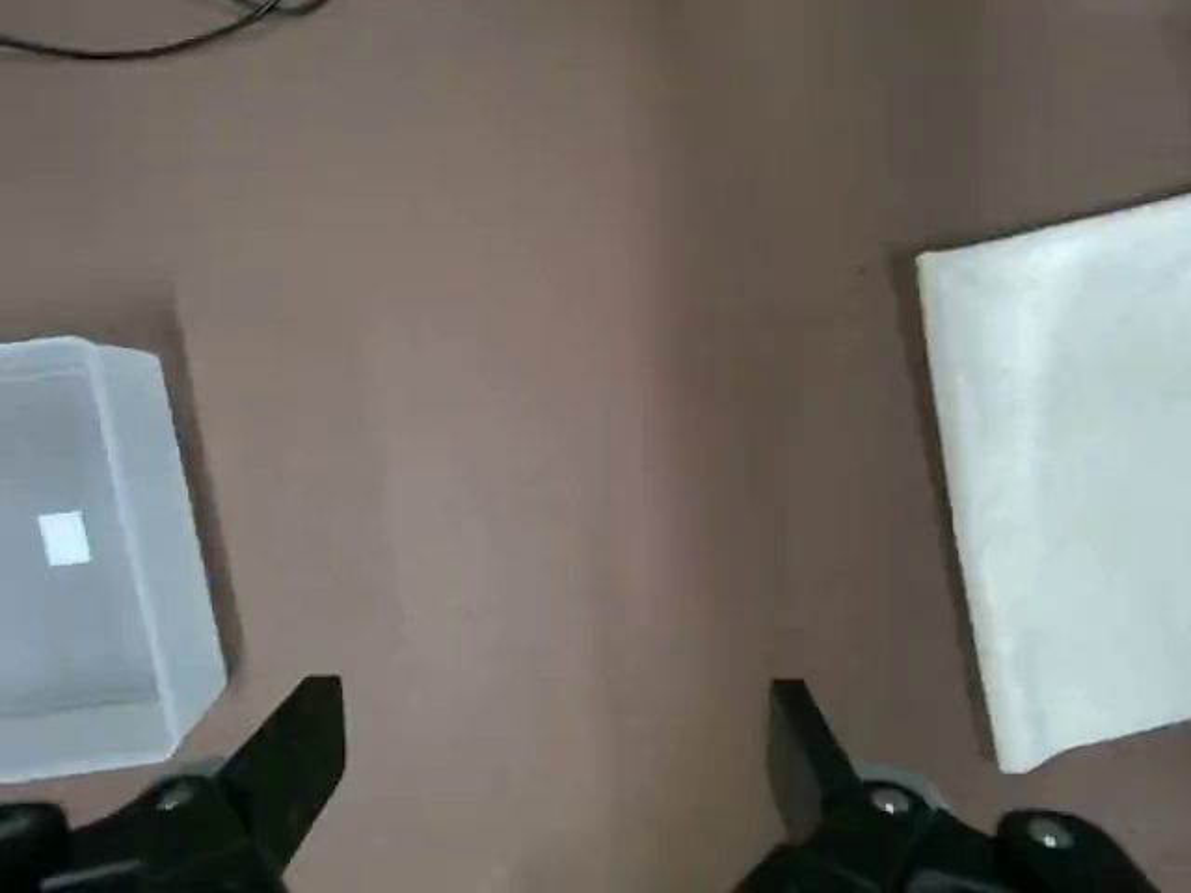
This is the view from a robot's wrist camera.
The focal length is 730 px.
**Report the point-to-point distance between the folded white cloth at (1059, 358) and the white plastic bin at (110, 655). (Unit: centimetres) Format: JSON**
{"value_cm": 86.4}

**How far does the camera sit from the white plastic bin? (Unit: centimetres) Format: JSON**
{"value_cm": 62.5}

